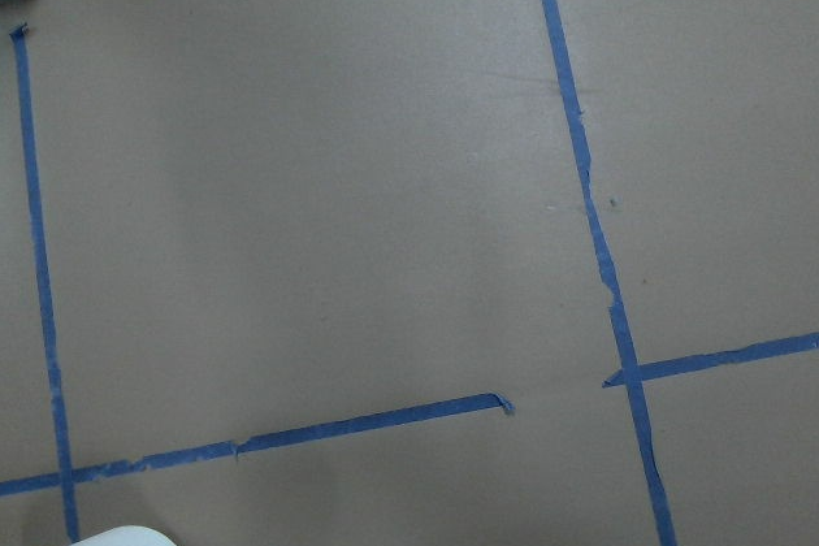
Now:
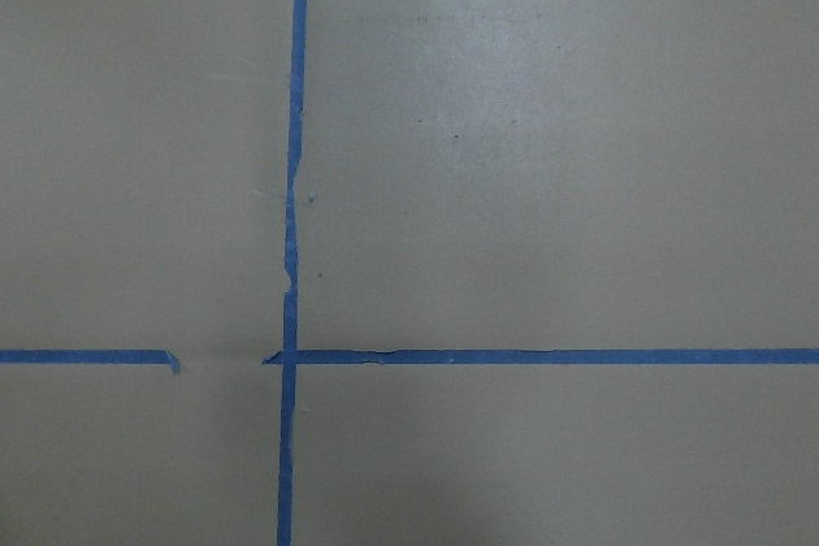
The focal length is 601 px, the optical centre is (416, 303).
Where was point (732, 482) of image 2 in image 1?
out of view
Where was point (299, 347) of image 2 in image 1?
[640, 362]
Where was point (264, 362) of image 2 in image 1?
[605, 385]
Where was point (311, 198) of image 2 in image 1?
[613, 202]
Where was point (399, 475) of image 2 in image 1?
[788, 479]
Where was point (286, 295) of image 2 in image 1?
[611, 310]
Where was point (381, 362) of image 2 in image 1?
[736, 360]
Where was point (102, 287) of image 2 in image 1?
[407, 340]
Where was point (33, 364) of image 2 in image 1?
[351, 435]
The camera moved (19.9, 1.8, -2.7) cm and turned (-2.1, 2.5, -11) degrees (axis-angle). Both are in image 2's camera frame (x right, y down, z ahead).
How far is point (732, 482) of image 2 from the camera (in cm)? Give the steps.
Same point in image 1: out of view, so can't triangulate
Estimated depth ≈ 39.4 cm
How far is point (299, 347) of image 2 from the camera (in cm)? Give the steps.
Same point in image 1: (640, 362)
Lens distortion: small
Without the rotation = (640, 362) rotated by (2.1, -2.5, 11) degrees = (597, 378)
Shift in x = 597 - 299 = 298 px
Pixels from centre = 597 - 416 = 181 px
Depth = (focal length * move right - pixels from centre * move ahead) / shift = (601 * 19.9 - 181 * (-2.7)) / 298 = (11959.9 - (-488.7)) / 298 = 12448.6 / 298 = 41.8 cm
